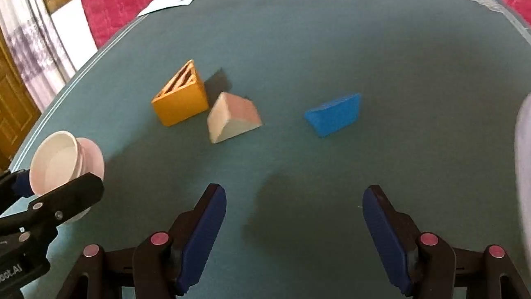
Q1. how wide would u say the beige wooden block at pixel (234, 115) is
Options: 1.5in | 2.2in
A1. 1.5in

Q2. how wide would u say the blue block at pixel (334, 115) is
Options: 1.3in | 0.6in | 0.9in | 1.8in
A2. 1.3in

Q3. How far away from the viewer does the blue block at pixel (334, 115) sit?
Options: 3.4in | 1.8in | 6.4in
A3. 6.4in

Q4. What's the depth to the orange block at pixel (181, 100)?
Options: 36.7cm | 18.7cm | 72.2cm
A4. 18.7cm

